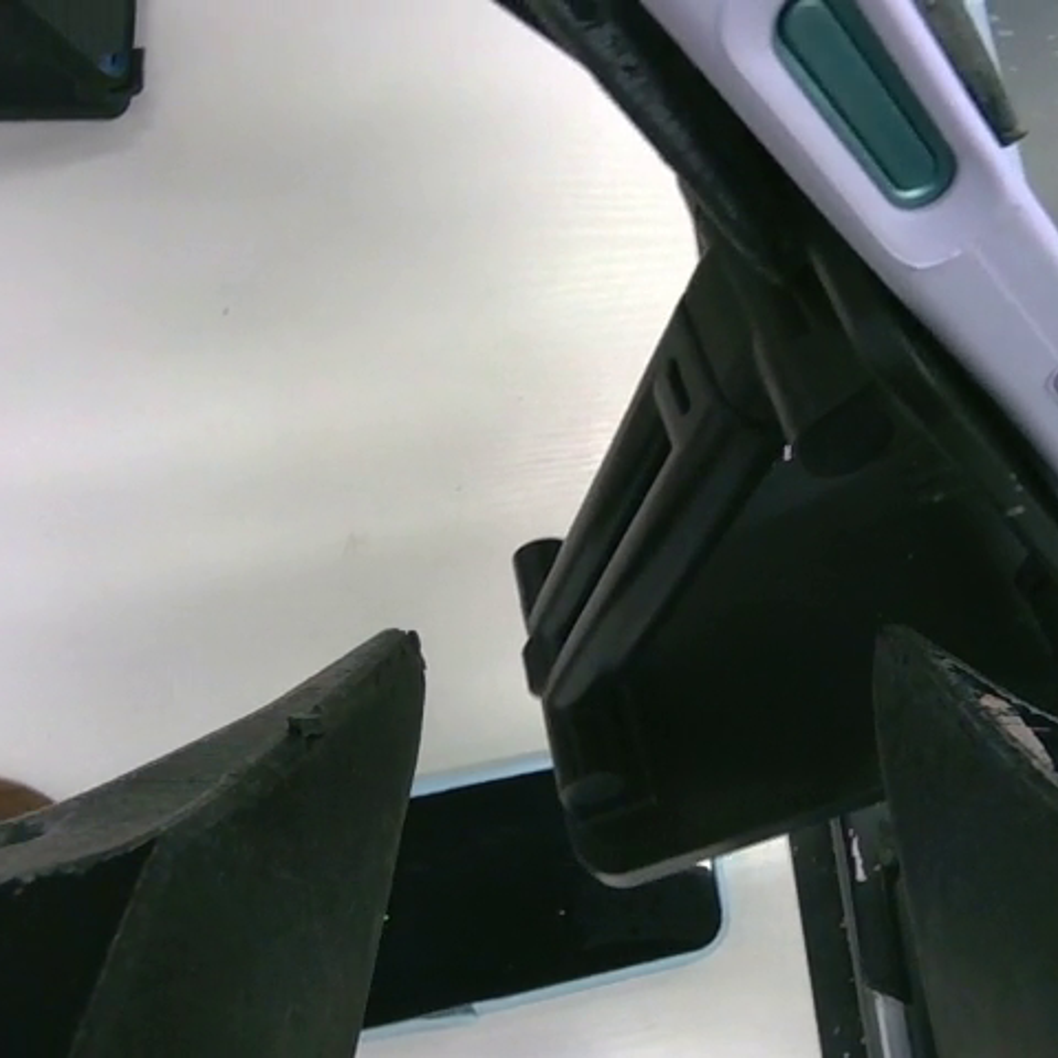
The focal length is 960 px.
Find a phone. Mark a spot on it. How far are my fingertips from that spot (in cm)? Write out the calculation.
Where the fingertips would meet: pixel (646, 651), depth ≈ 14.9 cm
Phone: pixel (510, 931), depth ≈ 31.2 cm
Ahead = object depth − fingertip depth = 31.2 − 14.9 = 16.3 cm
Right of the fingertips ≈ -4.7 cm
Down from the fingertips ≈ 11.3 cm
Straight-line distance = √(ahead² + right² + down²) = √(16.3² + (-4.7)² + 11.3²) = 20.4 cm
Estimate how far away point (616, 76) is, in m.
0.08
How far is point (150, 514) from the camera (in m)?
0.34
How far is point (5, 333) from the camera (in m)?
0.34
